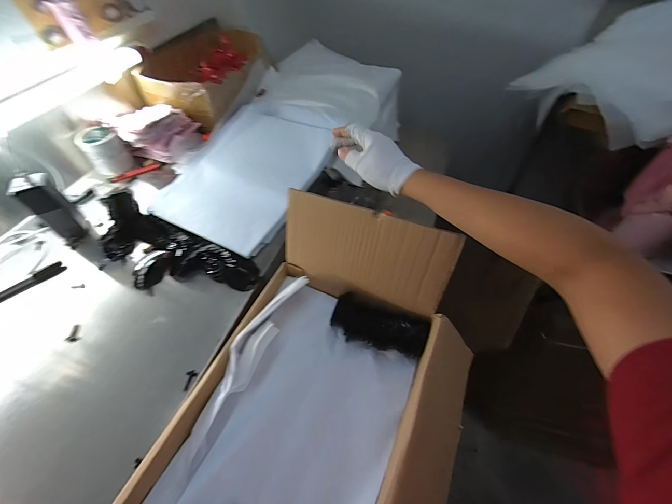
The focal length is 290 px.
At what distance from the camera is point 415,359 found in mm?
489

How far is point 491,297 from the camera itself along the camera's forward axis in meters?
1.027

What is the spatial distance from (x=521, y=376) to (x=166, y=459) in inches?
42.66

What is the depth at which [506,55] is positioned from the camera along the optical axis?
40.38 inches

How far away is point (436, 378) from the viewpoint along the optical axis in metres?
0.436

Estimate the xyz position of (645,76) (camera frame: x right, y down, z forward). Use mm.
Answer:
(795, -451, 756)

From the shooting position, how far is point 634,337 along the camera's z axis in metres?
0.234

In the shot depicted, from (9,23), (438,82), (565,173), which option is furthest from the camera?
(438,82)

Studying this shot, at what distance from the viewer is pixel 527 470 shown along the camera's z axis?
104.5cm

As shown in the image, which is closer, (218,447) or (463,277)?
(218,447)

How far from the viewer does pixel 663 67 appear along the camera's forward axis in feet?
2.345

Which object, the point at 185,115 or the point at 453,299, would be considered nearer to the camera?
the point at 185,115

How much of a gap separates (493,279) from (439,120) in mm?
720

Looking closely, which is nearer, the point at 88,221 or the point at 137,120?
the point at 88,221

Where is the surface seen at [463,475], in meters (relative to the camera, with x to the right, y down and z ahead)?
(0.485, 0.846, 1.115)

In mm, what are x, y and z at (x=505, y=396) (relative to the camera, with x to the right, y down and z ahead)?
(625, 534, 1083)

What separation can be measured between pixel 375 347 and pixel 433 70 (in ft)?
4.154

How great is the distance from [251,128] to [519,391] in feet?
4.014

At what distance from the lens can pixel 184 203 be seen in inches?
26.41

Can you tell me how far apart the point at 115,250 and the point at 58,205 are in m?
0.148

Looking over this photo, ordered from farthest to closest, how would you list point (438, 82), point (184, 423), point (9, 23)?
1. point (438, 82)
2. point (9, 23)
3. point (184, 423)

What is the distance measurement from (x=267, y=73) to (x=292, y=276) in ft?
2.426

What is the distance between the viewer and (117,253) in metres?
0.609
